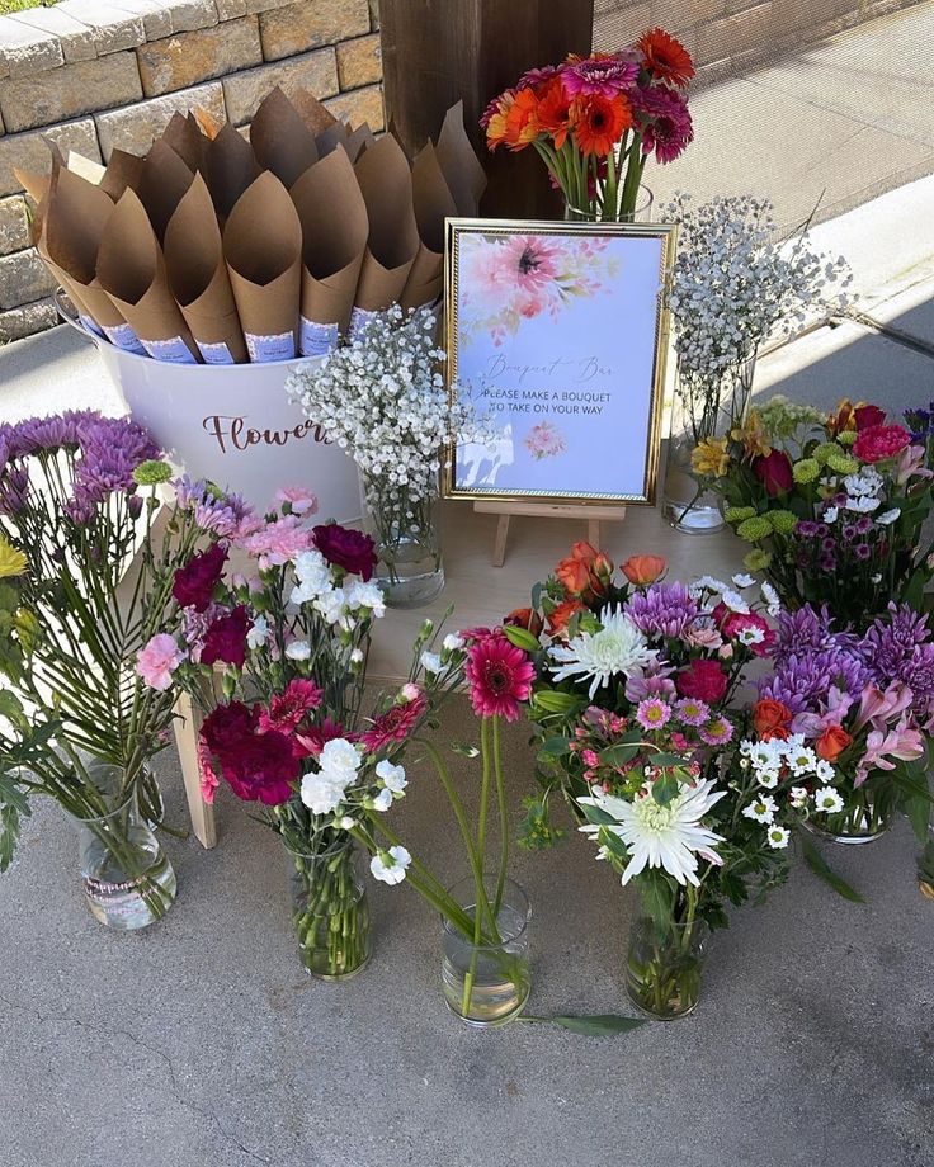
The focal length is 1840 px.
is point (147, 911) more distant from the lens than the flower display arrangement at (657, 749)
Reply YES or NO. YES
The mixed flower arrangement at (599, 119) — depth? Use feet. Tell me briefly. 5.7 feet or so.
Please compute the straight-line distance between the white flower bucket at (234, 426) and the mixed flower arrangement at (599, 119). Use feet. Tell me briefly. Around 1.5 feet.
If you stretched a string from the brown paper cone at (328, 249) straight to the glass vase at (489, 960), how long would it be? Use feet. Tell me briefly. Looks like 2.3 feet.
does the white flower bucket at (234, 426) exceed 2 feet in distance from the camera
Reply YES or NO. YES
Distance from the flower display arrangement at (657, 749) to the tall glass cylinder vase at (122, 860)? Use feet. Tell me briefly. About 2.0 feet, straight-line.
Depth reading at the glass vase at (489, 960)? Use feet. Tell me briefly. Close to 5.6 feet.
